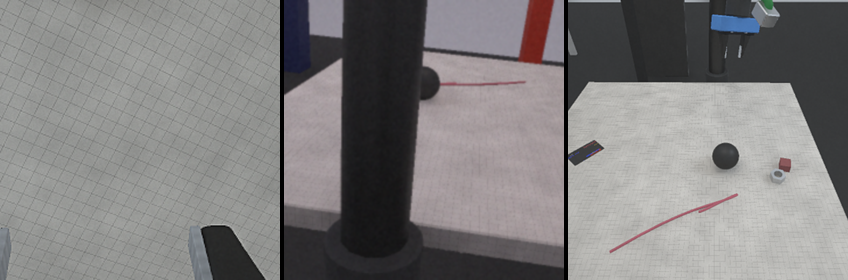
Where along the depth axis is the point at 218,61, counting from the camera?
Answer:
15.1in
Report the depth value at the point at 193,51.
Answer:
14.8in
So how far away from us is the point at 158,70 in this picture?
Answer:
14.7in
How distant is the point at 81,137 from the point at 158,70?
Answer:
3.0in
